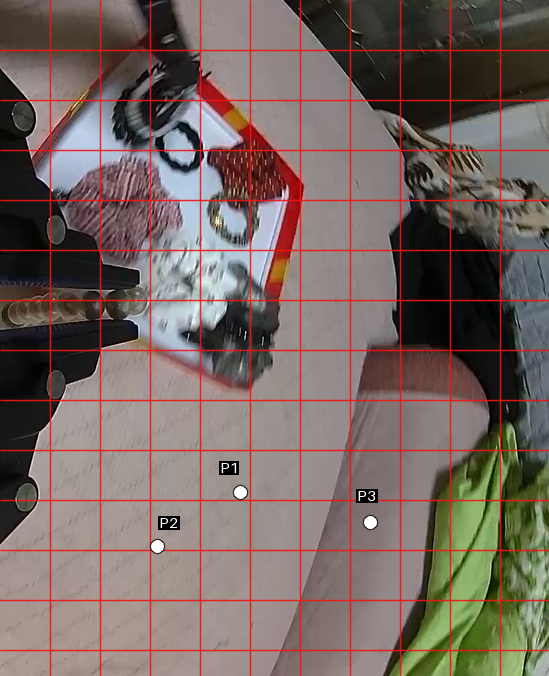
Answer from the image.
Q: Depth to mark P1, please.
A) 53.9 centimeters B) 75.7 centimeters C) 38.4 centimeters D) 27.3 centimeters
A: C
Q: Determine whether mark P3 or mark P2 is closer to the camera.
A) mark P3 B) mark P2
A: B
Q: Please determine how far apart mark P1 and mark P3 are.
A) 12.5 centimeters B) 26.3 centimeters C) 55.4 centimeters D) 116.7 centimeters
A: B
